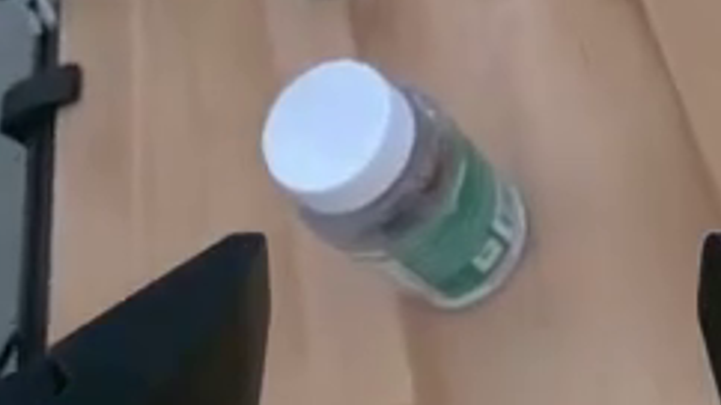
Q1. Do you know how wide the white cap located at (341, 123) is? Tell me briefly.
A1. Close to 0.049 m.

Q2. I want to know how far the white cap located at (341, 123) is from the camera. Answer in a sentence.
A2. I'd say 0.321 m.

